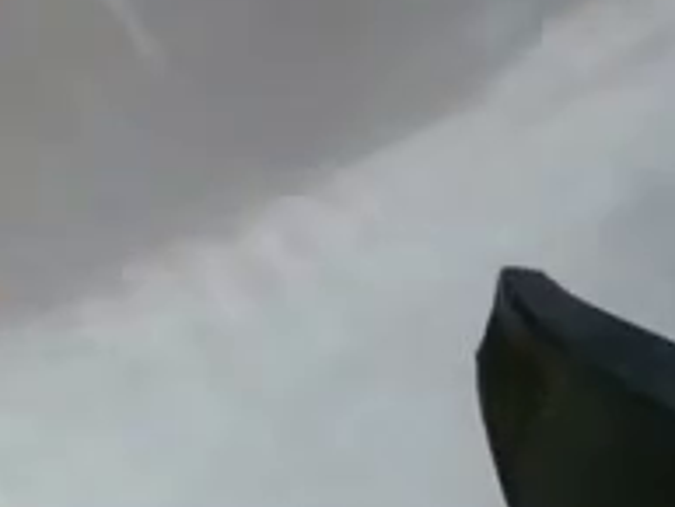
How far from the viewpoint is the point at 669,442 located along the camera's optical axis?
0.270ft

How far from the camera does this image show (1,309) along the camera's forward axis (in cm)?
34.5

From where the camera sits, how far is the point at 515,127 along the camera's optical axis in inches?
17.22

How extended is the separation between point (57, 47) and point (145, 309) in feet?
0.325

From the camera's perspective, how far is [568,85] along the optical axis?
452 millimetres

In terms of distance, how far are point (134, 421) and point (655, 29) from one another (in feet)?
0.877

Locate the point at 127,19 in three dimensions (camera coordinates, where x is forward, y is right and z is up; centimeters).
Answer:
(39.7, -7.5, 8.4)

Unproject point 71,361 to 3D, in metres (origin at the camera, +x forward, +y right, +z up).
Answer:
(0.347, -0.083, -0.034)

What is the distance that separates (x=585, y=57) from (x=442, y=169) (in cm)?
8.5

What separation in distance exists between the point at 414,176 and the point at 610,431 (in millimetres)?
329

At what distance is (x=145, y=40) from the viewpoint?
396 millimetres

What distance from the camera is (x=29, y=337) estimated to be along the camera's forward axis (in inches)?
13.59

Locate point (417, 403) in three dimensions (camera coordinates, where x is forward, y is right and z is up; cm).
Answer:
(38.4, 2.3, -4.8)

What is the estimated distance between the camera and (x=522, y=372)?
101mm

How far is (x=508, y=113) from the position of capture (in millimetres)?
438

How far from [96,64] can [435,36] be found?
132mm

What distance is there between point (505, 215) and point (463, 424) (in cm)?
7.9

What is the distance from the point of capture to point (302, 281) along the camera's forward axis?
0.385 metres
